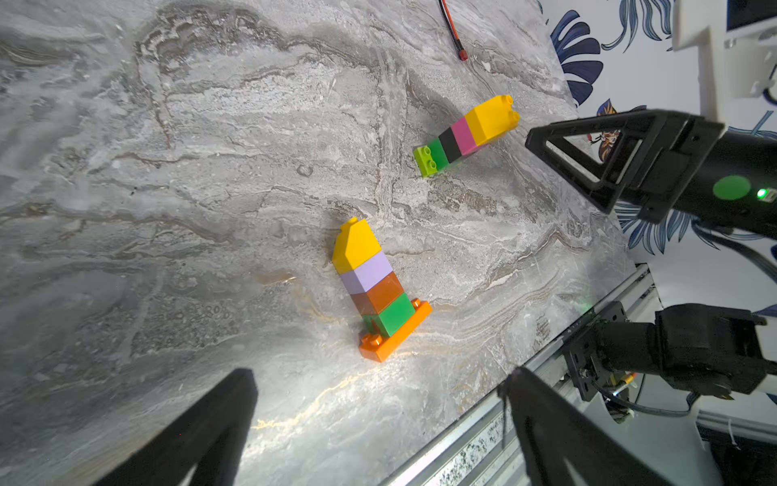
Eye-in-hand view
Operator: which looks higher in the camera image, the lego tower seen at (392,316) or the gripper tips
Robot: The lego tower seen at (392,316) is higher in the camera image.
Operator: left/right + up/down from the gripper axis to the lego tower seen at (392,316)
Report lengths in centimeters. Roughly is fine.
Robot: It's 1 cm to the right and 7 cm down in the gripper's frame.
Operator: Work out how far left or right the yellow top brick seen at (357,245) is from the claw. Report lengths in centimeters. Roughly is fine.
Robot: About 2 cm to the left, I think.
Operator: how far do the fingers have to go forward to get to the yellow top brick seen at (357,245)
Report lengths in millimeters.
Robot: Approximately 132 mm.
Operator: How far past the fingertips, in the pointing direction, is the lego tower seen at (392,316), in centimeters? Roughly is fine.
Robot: I'd say 11 cm.
